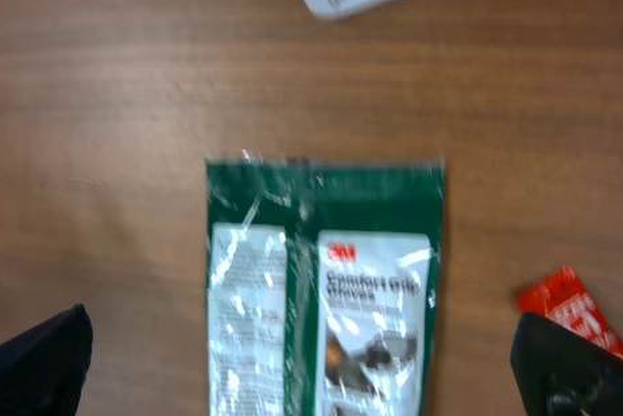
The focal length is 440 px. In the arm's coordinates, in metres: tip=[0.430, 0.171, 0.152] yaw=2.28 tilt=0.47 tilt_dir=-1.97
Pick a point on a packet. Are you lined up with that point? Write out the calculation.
Packet: at (325, 231)
Where the gripper would land: (363, 232)
Gap right in the picture ≈ -0.021 m
Gap up in the picture ≈ 0.000 m
Picture right, in the arm's axes = (cos(yaw), sin(yaw)) = (cos(2.28), sin(2.28)) = (-0.651, 0.759)
Picture up, in the arm's axes = (-sin(yaw), cos(yaw)) = (-0.759, -0.651)
Move = gap right × picture right + gap up × picture up = -0.021 × (-0.651, 0.759) + 0.000 × (-0.759, -0.651) = (0.014, -0.016) m
Target = tip + move = (0.430, 0.171) + (0.014, -0.016) = (0.444, 0.155) m
Length of the move = √(0.014² + (-0.016)²) = 0.021 m
Lined up (within 0.02 m)? 0.021 ≥ 0.02, so no
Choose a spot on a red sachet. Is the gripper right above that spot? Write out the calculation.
Red sachet: at (556, 299)
Where the gripper would land: (363, 232)
Gap right in the picture ≈ 0.099 m
Gap up in the picture ≈ -0.031 m
Picture right, in the arm's axes = (cos(yaw), sin(yaw)) = (cos(2.28), sin(2.28)) = (-0.651, 0.759)
Picture up, in the arm's axes = (-sin(yaw), cos(yaw)) = (-0.759, -0.651)
Move = gap right × picture right + gap up × picture up = 0.099 × (-0.651, 0.759) + (-0.031) × (-0.759, -0.651) = (-0.041, 0.095) m
Target = tip + move = (0.430, 0.171) + (-0.041, 0.095) = (0.389, 0.266) m
Length of the move = √((-0.041)² + 0.095²) = 0.103 m
Lined up (within 0.02 m)? 0.103 ≥ 0.02, so no
